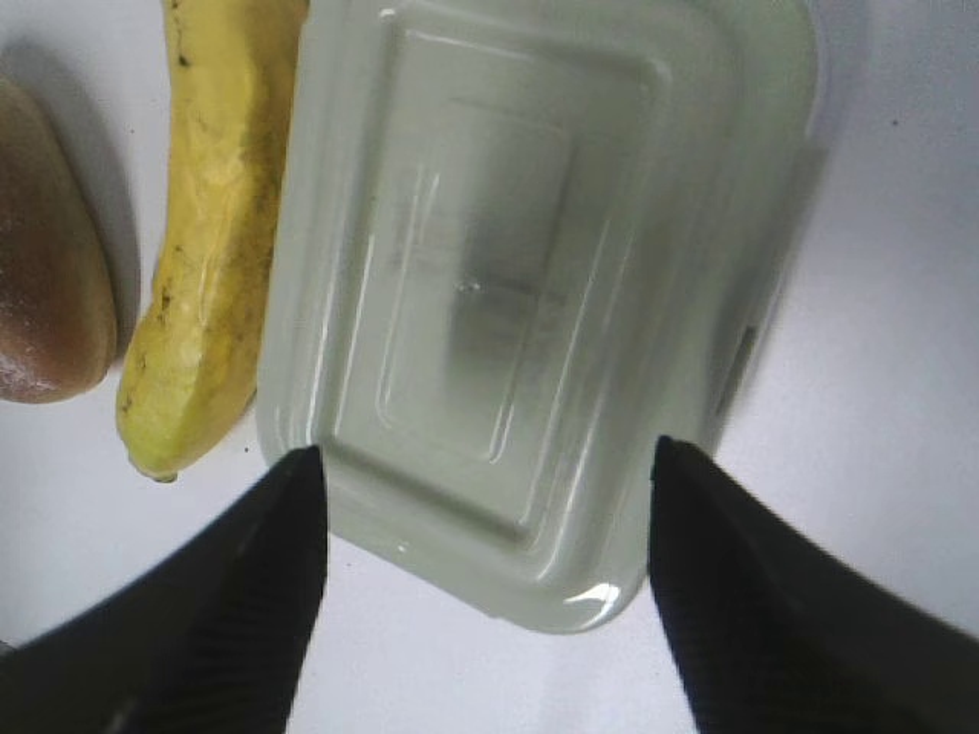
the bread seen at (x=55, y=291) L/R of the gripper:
left
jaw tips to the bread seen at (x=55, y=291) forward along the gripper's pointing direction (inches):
5.2
